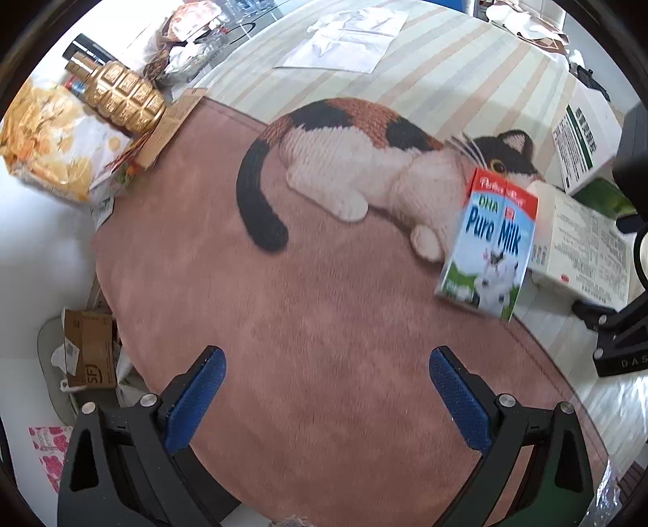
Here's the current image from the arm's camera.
Input: which is deeper pixel (221, 397) or pixel (425, 319)
Output: pixel (221, 397)
Input: From the viewpoint of this shot, is pixel (301, 477) under 10 centimetres away? Answer yes or no.
Output: No
Input: Pixel (135, 273) from pixel (301, 477), distance? Give it in centimeters. Leave out the unit.
Output: 34.6
Input: Find the distance between pixel (283, 378) and the camera. Give it in centimeters. Leave out the unit.
Output: 21.0
Input: Pixel (256, 345) vs pixel (135, 273), which is nearer the lens?
Output: pixel (256, 345)
Input: 12 centimetres: is pixel (247, 179) farther than that from the camera? Answer yes or no.
Output: Yes
